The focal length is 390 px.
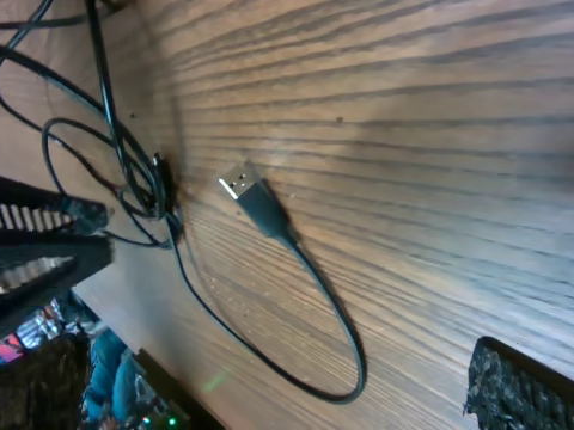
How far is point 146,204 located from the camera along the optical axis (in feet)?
0.934

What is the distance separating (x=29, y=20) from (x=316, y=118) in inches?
12.03

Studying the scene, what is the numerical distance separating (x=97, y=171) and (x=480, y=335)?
0.348 metres

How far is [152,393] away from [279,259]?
444 mm

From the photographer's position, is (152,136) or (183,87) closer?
(183,87)

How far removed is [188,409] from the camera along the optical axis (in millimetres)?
517

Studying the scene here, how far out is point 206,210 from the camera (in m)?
0.251

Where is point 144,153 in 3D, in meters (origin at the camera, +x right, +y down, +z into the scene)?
(-0.099, -0.043, 0.268)

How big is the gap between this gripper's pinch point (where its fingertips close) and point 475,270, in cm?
7.9

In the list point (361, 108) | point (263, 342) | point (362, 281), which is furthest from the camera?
point (263, 342)

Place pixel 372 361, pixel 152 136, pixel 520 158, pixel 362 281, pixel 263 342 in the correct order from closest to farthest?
pixel 520 158 → pixel 362 281 → pixel 372 361 → pixel 152 136 → pixel 263 342

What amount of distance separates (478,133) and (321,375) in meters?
0.187

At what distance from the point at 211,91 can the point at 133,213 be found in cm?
19.4

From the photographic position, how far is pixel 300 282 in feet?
0.700

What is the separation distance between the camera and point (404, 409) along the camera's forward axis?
202 millimetres

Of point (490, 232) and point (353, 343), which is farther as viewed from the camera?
point (353, 343)

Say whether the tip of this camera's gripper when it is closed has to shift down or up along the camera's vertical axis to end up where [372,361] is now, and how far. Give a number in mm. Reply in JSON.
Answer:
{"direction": "down", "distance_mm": 42}

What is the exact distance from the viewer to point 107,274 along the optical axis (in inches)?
21.50

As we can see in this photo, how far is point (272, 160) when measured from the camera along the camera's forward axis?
0.601 ft

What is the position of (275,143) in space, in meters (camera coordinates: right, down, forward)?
(-0.005, -0.032, 0.176)

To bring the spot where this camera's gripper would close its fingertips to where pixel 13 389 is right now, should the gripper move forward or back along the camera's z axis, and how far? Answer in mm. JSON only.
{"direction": "back", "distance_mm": 27}

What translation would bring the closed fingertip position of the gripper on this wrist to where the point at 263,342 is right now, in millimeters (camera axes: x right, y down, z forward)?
(-16, 59, 190)

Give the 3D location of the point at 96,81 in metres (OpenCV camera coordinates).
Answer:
(-0.139, -0.097, 0.279)

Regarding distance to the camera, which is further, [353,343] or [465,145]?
[353,343]

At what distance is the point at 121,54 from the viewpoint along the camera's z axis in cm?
23.4

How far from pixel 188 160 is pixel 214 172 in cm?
2.6

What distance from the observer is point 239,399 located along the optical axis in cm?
38.5
